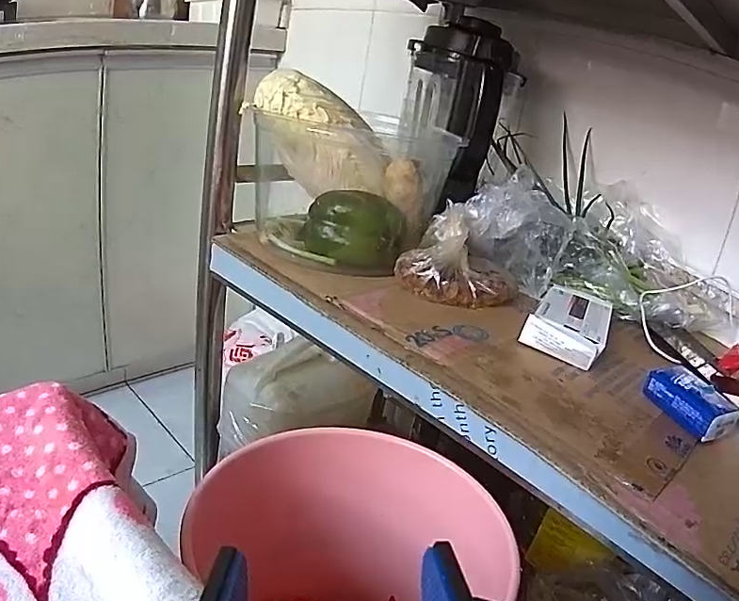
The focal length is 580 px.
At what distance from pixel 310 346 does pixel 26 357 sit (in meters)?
0.656

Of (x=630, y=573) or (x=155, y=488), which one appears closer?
(x=630, y=573)

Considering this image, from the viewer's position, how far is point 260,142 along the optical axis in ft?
2.008

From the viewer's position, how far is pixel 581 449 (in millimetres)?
367

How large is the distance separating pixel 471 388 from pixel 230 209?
37.8 cm

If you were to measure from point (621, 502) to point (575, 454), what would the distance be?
0.047 m

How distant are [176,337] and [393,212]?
0.813 metres

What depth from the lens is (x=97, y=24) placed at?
850 mm

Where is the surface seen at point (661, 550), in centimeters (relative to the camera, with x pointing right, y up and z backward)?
(19.2, -15.1, -31.5)

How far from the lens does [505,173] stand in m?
0.734

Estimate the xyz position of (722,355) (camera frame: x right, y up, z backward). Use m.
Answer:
(0.399, -0.043, -0.569)

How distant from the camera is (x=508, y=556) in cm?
35.1

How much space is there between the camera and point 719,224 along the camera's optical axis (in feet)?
2.022

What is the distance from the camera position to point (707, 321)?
595mm

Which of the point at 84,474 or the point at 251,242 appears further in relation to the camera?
the point at 251,242

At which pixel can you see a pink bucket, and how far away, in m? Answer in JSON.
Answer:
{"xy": [344, 502], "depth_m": 0.463}

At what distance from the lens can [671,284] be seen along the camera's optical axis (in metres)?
0.620

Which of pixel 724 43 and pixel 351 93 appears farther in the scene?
pixel 351 93
